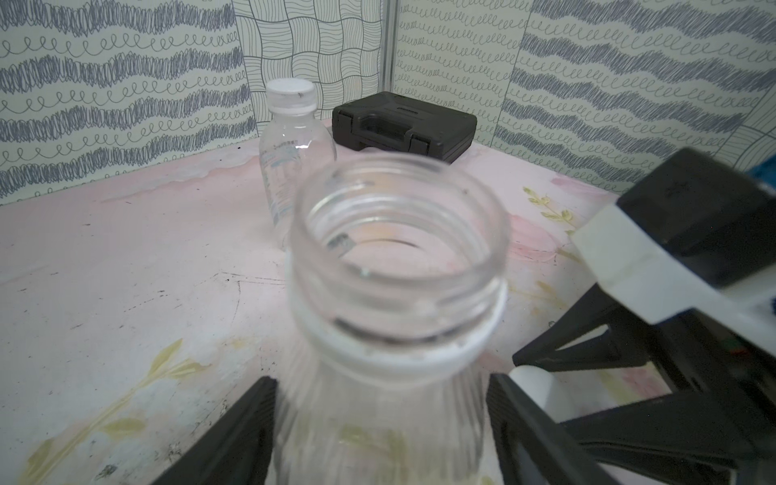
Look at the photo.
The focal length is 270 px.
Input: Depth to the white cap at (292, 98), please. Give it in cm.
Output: 21.9cm.
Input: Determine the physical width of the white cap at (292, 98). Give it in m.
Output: 0.039m.
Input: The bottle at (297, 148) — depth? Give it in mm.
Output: 239mm.
